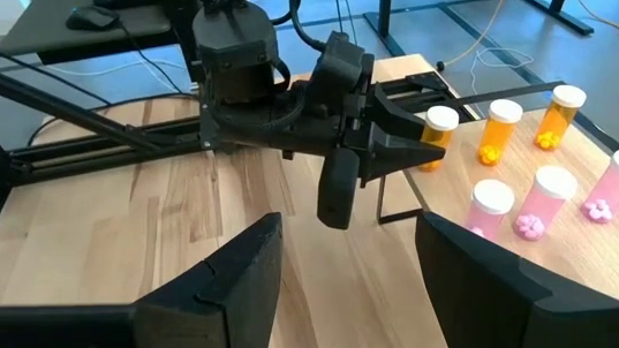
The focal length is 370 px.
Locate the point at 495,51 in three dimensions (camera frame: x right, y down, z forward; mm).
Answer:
(1243, -823, 2429)

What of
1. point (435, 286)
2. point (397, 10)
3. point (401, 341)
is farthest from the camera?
point (397, 10)

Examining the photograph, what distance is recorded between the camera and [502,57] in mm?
2378

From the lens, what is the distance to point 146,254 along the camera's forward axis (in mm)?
489

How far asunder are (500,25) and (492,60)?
0.530 meters

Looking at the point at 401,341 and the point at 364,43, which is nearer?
the point at 401,341

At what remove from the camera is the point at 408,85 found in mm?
684

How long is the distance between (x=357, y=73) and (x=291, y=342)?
0.932ft

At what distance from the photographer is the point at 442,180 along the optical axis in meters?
0.348

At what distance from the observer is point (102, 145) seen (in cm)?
62.1

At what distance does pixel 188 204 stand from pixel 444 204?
14.30 inches

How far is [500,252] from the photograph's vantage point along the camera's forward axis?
77 mm

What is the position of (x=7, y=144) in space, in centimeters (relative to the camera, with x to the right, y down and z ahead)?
(-48.9, -4.8, 61.1)

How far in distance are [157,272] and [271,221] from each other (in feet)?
1.394

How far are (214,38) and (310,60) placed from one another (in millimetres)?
2123

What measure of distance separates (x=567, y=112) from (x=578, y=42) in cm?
277.4

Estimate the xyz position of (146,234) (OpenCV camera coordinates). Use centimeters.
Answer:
(-21.9, 8.1, 51.1)

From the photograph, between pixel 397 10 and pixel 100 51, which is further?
pixel 397 10

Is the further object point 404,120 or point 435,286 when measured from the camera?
point 404,120

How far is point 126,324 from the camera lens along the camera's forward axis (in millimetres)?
36

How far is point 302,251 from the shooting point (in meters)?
0.477

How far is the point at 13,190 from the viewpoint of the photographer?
583 millimetres

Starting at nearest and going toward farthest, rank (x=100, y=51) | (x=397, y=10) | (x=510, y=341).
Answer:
(x=510, y=341) → (x=100, y=51) → (x=397, y=10)
